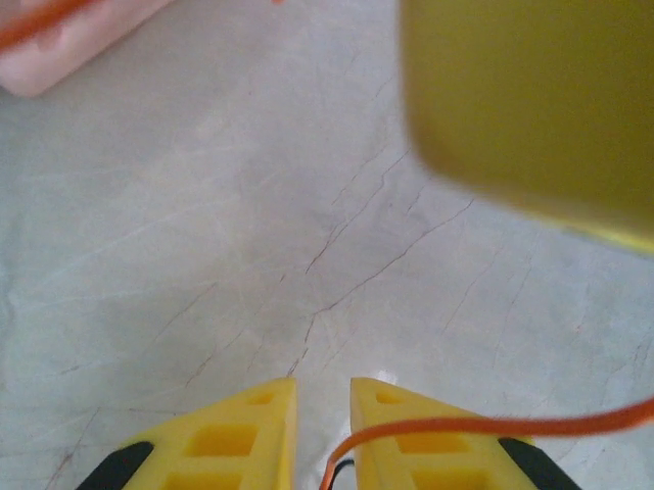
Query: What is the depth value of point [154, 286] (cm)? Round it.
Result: 12
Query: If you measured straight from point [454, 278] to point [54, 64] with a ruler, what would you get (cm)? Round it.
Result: 16
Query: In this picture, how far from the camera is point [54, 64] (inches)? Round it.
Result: 4
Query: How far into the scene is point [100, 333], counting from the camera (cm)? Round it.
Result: 12
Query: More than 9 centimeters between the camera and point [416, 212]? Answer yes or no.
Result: yes
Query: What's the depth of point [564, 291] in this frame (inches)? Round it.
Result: 7
